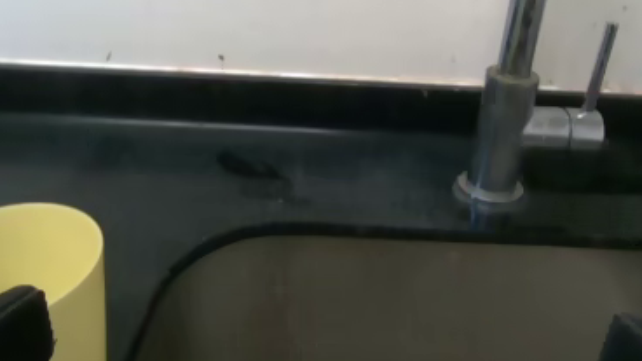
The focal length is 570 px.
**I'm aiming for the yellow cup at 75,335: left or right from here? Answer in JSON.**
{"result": "left"}

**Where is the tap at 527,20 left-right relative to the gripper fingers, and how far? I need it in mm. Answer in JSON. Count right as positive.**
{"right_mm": 129}

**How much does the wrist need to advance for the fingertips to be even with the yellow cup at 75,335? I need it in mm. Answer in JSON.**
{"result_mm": 87}

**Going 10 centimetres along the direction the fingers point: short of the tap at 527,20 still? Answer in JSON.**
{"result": true}

